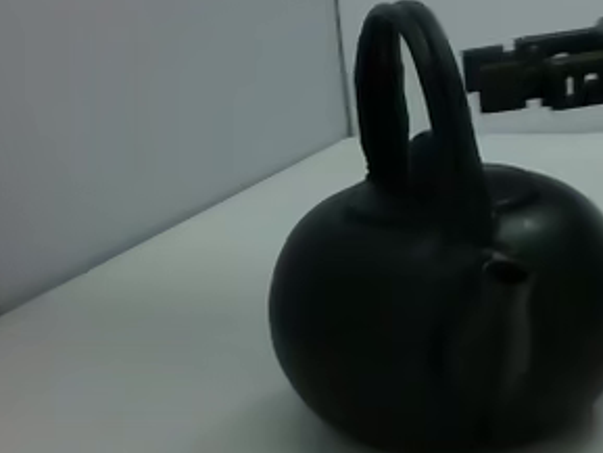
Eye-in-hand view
> Say the depth of point (x=38, y=426). [inches]
The distance from the camera to point (x=38, y=426) is 20.5 inches.
> What distance is point (x=491, y=297) from the camera at in inches?
In this image, the depth of point (x=491, y=297) is roughly 15.5 inches.
> Depth of point (x=167, y=412) from the viewer in inches?
The depth of point (x=167, y=412) is 20.4 inches.
> Which is further off, point (x=303, y=408) or point (x=7, y=205)?
Of point (x=303, y=408) and point (x=7, y=205), the one farther from the camera is point (x=7, y=205).
> What's the distance to point (x=422, y=241) from the camera position in inches?
The image puts point (x=422, y=241) at a depth of 16.5 inches.
> Give the depth of point (x=382, y=74) relative to the camera. [inches]
The depth of point (x=382, y=74) is 19.0 inches.
